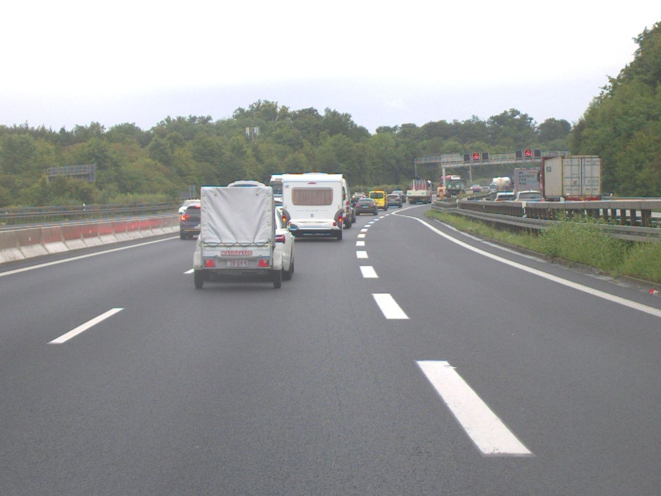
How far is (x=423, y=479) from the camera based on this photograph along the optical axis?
9.36 meters

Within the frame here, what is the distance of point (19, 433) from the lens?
11081 millimetres

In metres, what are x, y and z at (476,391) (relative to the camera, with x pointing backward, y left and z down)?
(-13.72, -1.19, 1.16)

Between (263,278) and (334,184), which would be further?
(334,184)

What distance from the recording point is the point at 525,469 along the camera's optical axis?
9813 mm

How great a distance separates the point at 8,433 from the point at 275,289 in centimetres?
1756

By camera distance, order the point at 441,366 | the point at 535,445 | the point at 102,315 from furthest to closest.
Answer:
the point at 102,315 → the point at 441,366 → the point at 535,445

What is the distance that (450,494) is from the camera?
8.95m

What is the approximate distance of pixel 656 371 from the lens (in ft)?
50.1

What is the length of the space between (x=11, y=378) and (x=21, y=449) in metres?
4.33

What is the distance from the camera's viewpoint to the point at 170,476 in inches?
374

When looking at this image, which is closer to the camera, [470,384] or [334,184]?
[470,384]

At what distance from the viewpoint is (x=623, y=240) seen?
37432mm

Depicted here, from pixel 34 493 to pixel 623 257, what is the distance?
29.0 metres

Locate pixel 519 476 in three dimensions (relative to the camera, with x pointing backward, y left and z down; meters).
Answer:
(-9.62, -1.07, 1.29)

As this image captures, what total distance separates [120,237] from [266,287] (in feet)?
97.6

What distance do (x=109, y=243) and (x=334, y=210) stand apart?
10.7 meters

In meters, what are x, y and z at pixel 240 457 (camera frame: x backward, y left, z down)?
(-10.17, 0.54, 1.25)

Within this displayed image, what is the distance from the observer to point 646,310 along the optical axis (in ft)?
78.7

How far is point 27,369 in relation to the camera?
15.1 m

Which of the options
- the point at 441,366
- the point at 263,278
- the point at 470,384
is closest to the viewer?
the point at 470,384

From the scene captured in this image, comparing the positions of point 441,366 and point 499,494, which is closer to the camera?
point 499,494

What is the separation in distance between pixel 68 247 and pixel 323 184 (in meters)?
17.1
